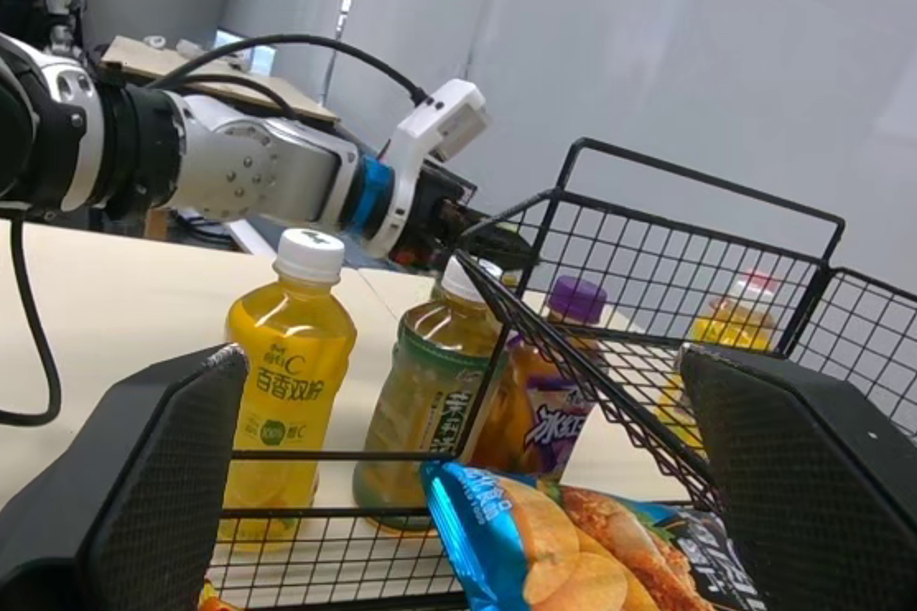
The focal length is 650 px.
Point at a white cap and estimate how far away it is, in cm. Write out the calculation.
Pixel: (310, 256)
Opposite edges: (278, 249), (341, 261)
Size in the image = √((341 − 278)² + (261 − 249)²) = 64 px
True size ≈ 2.9 cm
Depth = focal length × true size / size in the image = 650 × 2.9 / 64 = 29.5 cm
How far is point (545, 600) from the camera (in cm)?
23.7
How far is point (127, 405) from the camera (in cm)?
7.1
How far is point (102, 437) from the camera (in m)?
0.067
